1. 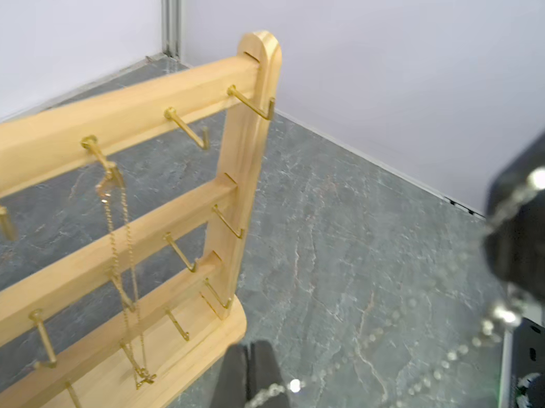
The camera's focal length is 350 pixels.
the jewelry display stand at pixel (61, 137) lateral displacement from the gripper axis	8cm to the left
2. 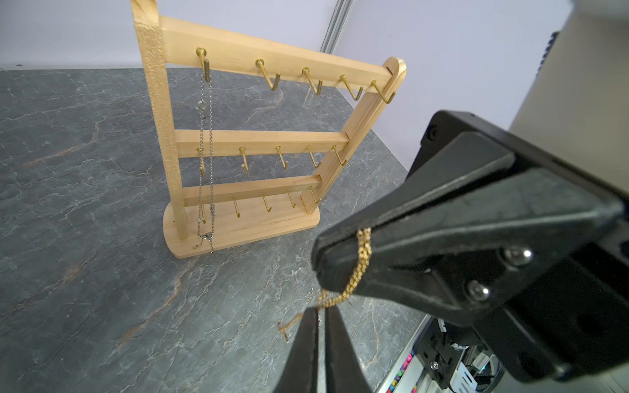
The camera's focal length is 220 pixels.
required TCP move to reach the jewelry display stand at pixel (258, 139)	6cm to the left, 3cm up, 18cm forward
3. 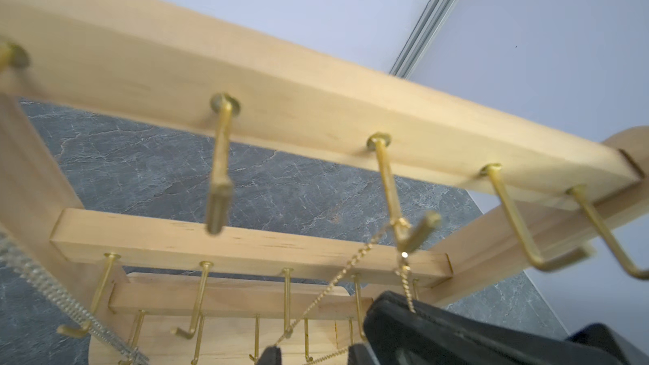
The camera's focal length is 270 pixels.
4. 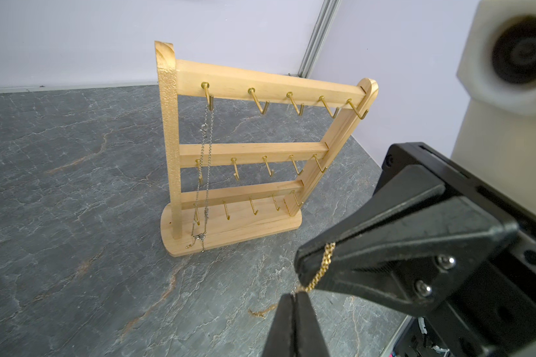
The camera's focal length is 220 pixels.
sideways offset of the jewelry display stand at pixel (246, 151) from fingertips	5cm to the left
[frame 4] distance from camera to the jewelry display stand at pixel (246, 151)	27cm
